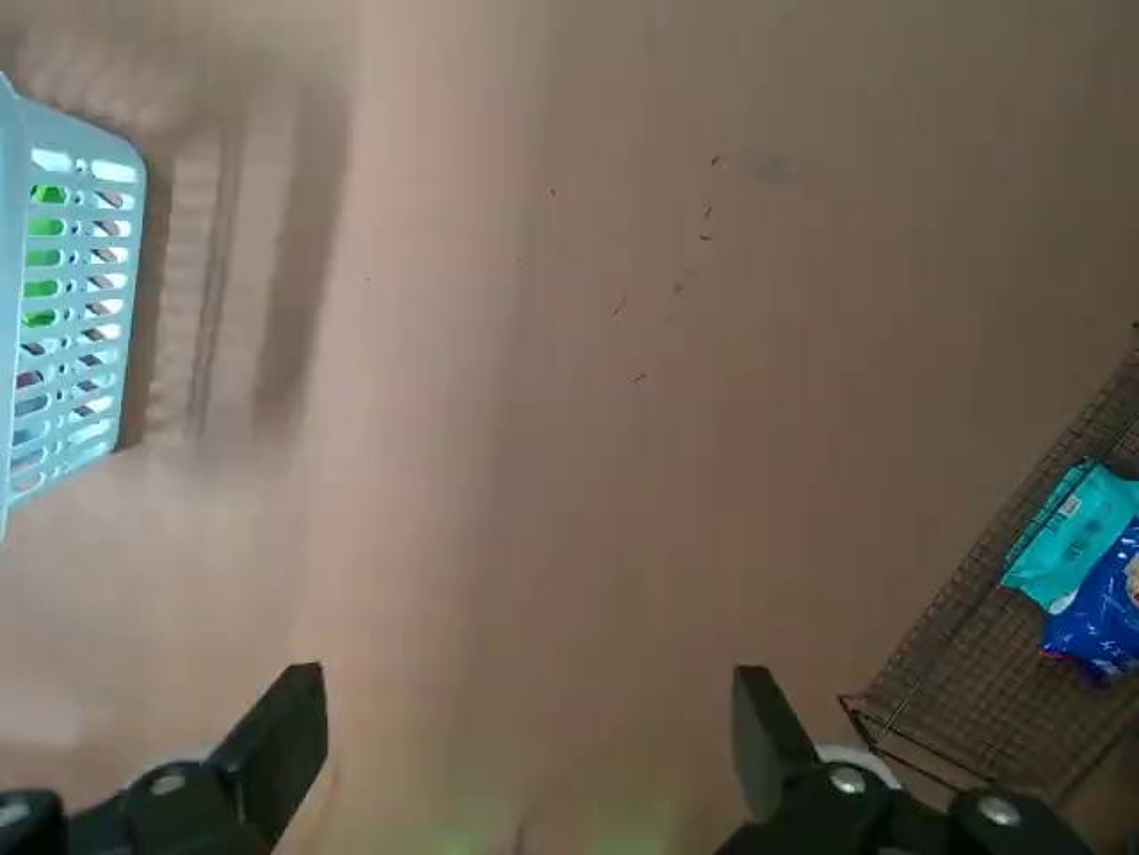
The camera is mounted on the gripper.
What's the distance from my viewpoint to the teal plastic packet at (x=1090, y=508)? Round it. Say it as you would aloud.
Fifty-four centimetres
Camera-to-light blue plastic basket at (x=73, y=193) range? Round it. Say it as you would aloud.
Forty-two centimetres
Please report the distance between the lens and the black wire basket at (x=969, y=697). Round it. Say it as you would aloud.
Sixty-one centimetres
